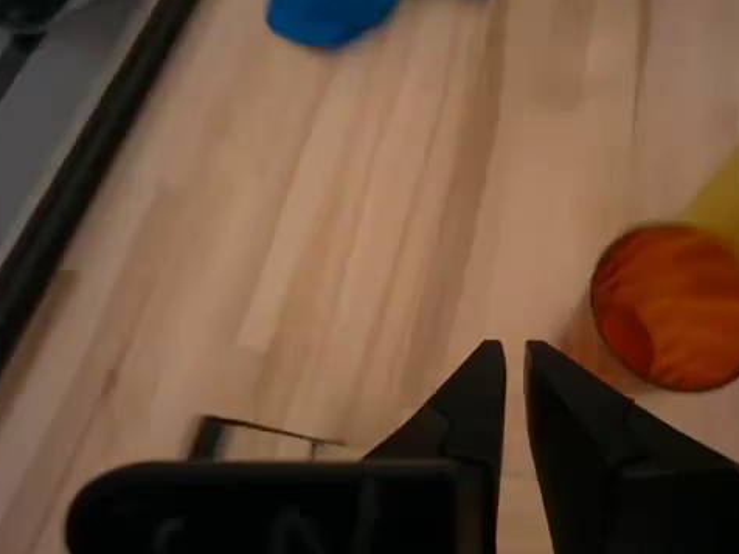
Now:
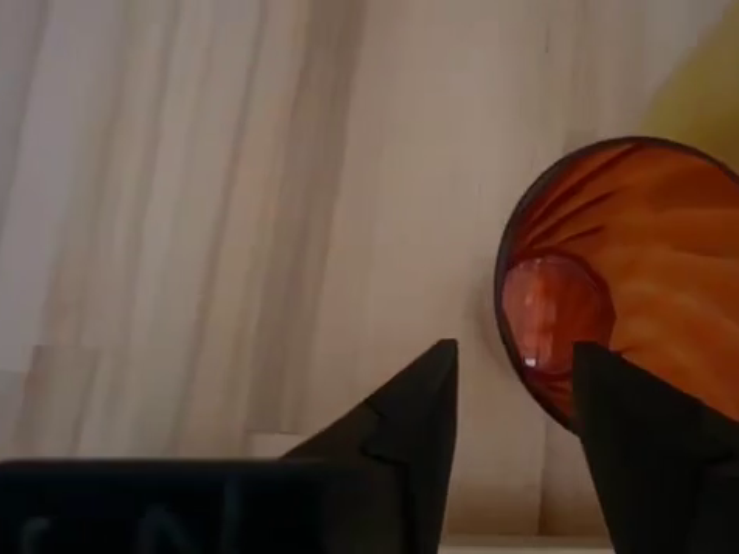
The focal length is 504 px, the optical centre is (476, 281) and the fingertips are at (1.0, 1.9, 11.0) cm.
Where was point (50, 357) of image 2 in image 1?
[280, 344]
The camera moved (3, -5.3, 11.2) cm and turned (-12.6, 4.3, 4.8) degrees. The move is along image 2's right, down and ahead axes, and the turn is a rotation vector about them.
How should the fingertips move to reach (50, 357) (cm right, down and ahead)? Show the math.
In image 1: (280, 344)
Lens distortion: small
Without the rotation = (280, 344) rotated by (12.6, -4.3, -4.8) degrees = (238, 251)
Disparity in x = 238 − 50 = 188 px
Pixels from centre = 238 − 476 = -238 px
Depth = (focal length × move right − pixels from centre × move ahead) ÷ disparity = (504 × 3 − (-238) × 11.2) ÷ 188 = (1512 − (-2665.6)) ÷ 188 = 4177.6 ÷ 188 = 22.2 cm
Right of the camera ≈ -19.1 cm
Down from the camera ≈ 3.4 cm
From the fingertips = (right, down, depth) − fingertips = (-19.1, 3.4, 22.2) − (1.0, 1.9, 11.0) = (-20.1, 1.5, 11.2) cm
Is that point where the fingertips would close? no
